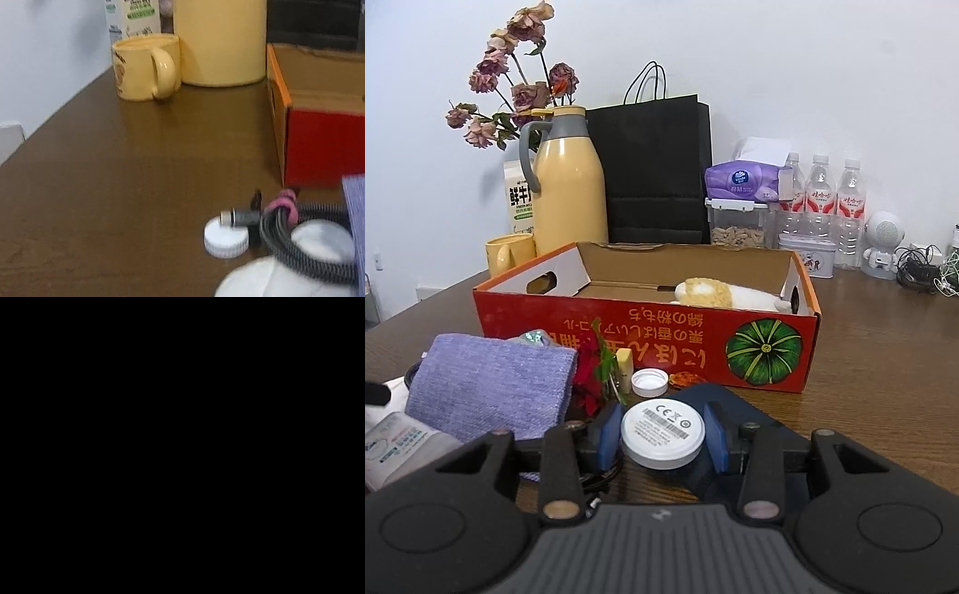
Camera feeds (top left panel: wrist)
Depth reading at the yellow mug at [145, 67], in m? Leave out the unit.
0.458
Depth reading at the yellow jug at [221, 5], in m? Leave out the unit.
0.454
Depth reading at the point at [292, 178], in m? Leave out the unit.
0.267
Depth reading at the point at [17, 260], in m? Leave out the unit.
0.235
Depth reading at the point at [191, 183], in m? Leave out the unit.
0.296
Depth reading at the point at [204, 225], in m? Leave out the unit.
0.247
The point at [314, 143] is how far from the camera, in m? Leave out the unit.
0.249
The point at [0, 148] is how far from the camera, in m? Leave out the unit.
0.964
